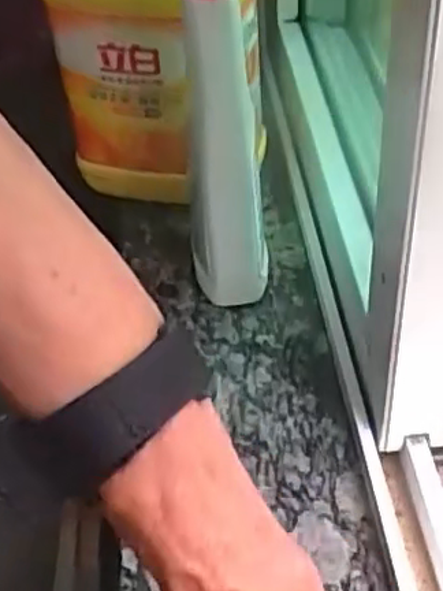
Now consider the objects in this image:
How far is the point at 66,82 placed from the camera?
593mm

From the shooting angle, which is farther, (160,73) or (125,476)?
(160,73)

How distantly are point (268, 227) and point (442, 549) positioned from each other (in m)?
0.285

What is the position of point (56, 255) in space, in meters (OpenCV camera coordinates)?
(-0.048, -0.012, 0.243)

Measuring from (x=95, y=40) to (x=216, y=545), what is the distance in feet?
1.300

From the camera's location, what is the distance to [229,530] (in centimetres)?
26.6

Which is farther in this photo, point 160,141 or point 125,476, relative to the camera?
point 160,141

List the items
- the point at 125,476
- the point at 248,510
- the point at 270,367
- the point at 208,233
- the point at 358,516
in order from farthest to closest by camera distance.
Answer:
the point at 208,233
the point at 270,367
the point at 358,516
the point at 248,510
the point at 125,476

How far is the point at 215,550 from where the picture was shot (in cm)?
25.8

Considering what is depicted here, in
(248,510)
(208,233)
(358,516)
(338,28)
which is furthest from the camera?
(338,28)

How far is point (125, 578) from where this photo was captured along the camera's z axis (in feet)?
1.381

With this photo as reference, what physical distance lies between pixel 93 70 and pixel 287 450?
0.294 metres

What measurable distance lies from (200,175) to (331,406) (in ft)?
0.606

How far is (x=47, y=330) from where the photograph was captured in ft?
0.783

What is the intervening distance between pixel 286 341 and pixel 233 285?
79 millimetres

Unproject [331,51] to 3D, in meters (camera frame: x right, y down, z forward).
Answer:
(0.096, -0.212, 0.719)

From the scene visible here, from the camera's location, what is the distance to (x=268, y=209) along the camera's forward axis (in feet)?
2.093

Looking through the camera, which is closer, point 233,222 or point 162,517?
point 162,517

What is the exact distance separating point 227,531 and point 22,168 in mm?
131

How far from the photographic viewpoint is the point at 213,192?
1.829ft

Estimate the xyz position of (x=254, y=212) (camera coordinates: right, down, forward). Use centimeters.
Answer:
(2.2, -5.3, 52.9)

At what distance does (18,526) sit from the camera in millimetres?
817

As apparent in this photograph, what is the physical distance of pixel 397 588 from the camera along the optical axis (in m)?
0.411
